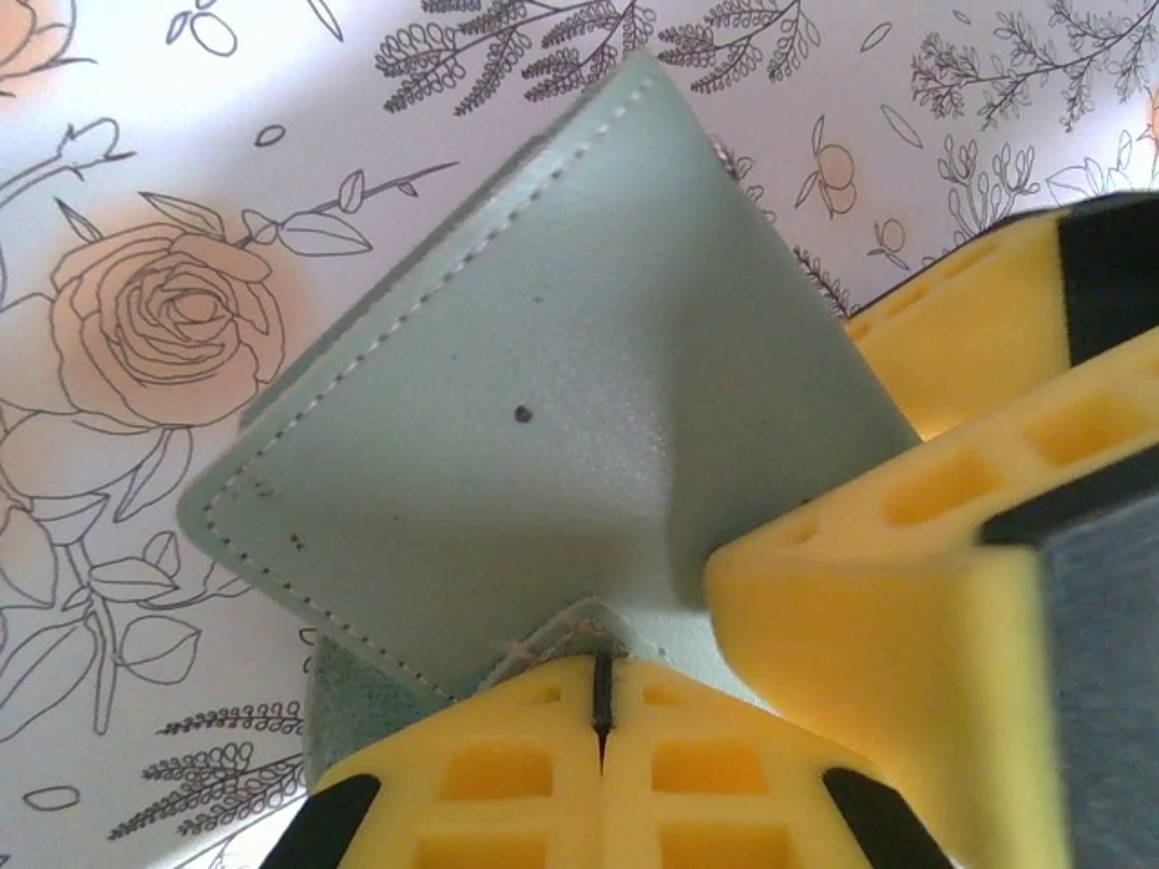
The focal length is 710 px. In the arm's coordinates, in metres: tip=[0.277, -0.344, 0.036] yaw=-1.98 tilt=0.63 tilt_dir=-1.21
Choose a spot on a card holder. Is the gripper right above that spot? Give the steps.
Card holder: at (544, 399)
Going straight down, the gripper lands at: (530, 644)
Offset right in the picture ≈ -0.010 m
Offset up in the picture ≈ 0.039 m
Picture right, in the arm's axes = (cos(yaw), sin(yaw)) = (cos(-1.98), sin(-1.98)) = (-0.398, -0.917)
Picture up, in the arm's axes = (-sin(yaw), cos(yaw)) = (0.917, -0.398)
Move = offset right × picture right + offset up × picture up = -0.010 × (-0.398, -0.917) + 0.039 × (0.917, -0.398) = (0.040, -0.006) m
Goal = tip + move = (0.277, -0.344) + (0.040, -0.006) = (0.317, -0.350) m
Length of the move = √(0.040² + (-0.006)²) = 0.040 m
Lined up (within 0.02 m)? 0.040 ≥ 0.02, so no
